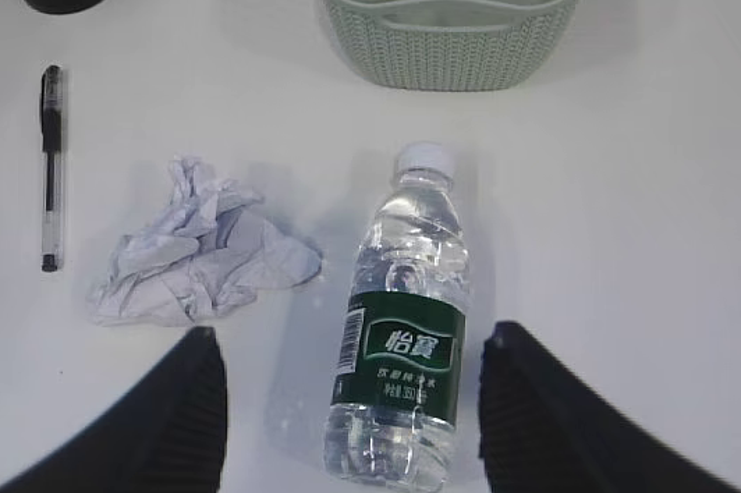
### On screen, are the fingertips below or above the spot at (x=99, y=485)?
above

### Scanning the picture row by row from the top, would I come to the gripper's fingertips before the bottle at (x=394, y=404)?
yes

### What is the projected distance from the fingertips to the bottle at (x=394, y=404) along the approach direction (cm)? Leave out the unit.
13.8

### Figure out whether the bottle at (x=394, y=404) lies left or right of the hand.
right

